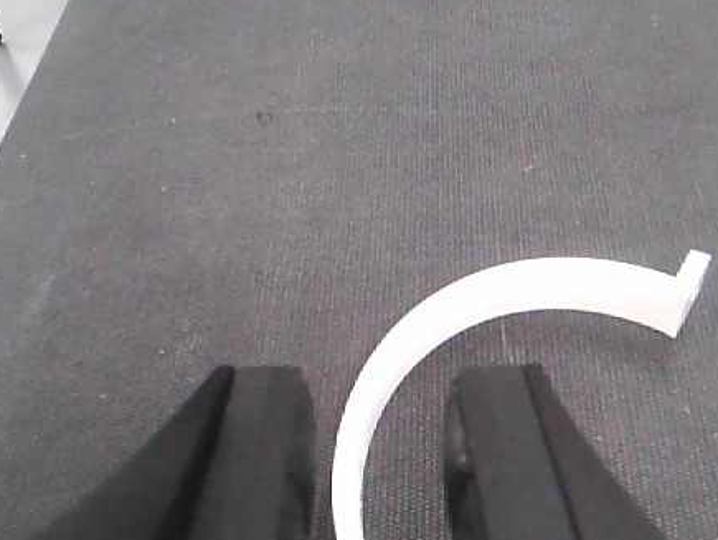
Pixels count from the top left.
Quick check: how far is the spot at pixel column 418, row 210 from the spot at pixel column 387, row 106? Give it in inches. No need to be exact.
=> That's roughly 3 in.
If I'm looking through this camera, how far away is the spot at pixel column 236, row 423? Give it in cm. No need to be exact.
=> I'd estimate 10 cm.
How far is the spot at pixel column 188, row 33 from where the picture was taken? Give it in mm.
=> It's roughly 443 mm from the lens.
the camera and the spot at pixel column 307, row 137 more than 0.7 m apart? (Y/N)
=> N.
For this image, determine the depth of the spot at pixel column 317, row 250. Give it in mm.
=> It's about 351 mm away.
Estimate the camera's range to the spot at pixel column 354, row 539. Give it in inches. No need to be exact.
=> About 10 in.
